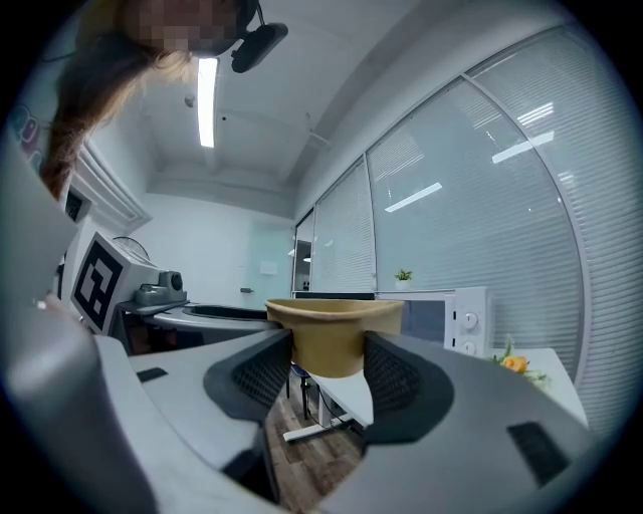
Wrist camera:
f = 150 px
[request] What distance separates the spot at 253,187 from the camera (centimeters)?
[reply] Around 270.8 cm
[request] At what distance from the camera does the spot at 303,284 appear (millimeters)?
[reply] Around 2756 mm
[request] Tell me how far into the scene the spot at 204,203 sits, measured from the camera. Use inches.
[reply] Around 87.8 in
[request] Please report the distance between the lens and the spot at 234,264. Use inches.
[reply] Around 90.9 in
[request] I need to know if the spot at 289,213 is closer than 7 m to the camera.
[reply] Yes
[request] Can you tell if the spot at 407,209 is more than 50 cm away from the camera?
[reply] Yes
